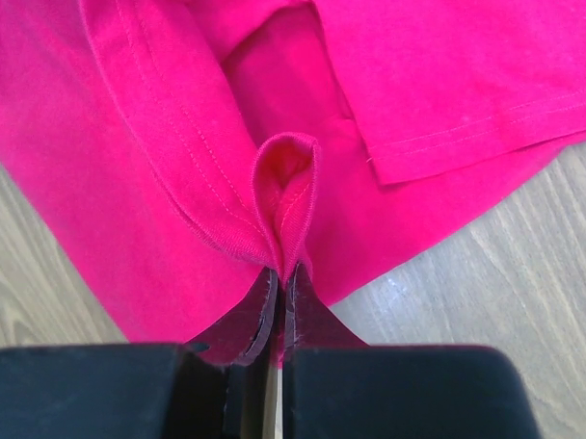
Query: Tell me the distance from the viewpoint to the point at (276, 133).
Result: 221 mm.
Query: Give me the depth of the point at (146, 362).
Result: 33 mm.
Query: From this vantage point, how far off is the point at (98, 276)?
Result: 231 mm.
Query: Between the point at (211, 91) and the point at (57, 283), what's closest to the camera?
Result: The point at (211, 91).
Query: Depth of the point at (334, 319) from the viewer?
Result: 91 mm.
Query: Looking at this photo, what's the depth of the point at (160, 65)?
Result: 146 mm.
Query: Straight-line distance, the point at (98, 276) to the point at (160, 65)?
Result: 143 mm.
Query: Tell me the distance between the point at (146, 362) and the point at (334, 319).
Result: 63 mm.
